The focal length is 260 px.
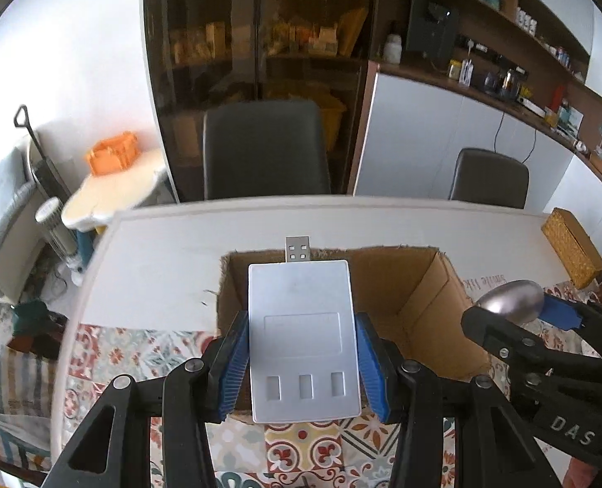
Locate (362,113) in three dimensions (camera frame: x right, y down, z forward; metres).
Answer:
(0.239, -0.514, 0.887)

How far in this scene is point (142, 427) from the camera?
5.0 cm

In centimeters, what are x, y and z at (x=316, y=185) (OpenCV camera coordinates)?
(5.1, -19.5, 83.3)

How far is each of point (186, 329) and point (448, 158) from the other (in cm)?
114.8

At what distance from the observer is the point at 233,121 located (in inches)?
27.45

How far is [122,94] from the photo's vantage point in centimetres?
96.4

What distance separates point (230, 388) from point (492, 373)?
0.424 metres

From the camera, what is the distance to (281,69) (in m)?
0.838

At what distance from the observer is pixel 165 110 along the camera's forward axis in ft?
2.790

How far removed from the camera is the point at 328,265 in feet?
0.367

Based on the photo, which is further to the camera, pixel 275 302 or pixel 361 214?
pixel 361 214

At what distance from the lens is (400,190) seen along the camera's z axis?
1083mm

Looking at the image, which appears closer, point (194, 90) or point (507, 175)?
point (507, 175)

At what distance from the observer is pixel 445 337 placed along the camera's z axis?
9.37 inches

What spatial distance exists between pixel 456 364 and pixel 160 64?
1.208 metres

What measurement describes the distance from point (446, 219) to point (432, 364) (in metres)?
0.386

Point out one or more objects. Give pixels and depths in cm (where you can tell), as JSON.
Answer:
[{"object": "woven yellow box", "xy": [571, 251]}, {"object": "silver case", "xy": [511, 301], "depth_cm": 9.9}, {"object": "open cardboard box", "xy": [426, 303], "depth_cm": 28.0}]

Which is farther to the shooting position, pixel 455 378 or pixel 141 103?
pixel 141 103
